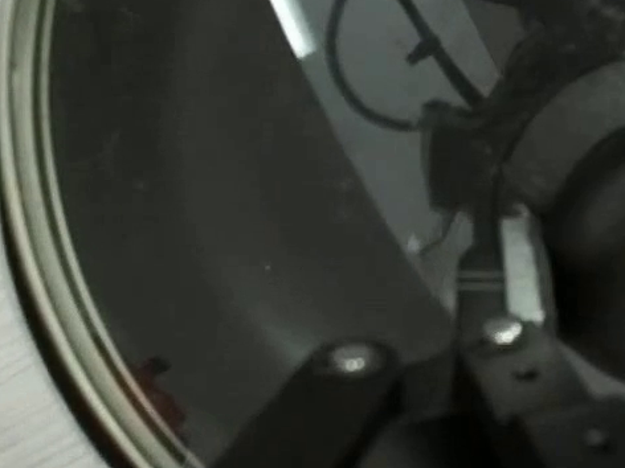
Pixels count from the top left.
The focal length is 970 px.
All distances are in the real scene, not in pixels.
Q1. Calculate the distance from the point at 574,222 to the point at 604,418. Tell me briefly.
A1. My estimate is 5.5 centimeters.

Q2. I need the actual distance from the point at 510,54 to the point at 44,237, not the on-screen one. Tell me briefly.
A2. Close to 10.3 centimeters.

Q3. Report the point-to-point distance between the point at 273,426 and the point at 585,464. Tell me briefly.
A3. ~3.5 centimeters

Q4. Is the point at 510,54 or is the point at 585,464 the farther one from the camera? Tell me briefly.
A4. Looks like the point at 510,54.

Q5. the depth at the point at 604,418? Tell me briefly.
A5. Somewhere near 9.9 centimeters.

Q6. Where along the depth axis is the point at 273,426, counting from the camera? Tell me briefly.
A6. That's 11.0 centimeters.

